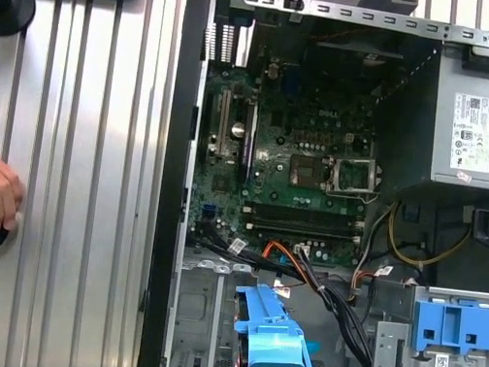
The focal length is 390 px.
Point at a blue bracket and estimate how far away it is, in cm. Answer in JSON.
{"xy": [463, 325], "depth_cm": 36.0}
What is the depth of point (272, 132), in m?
0.51
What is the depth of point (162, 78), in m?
0.52
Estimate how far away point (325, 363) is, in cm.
51.0
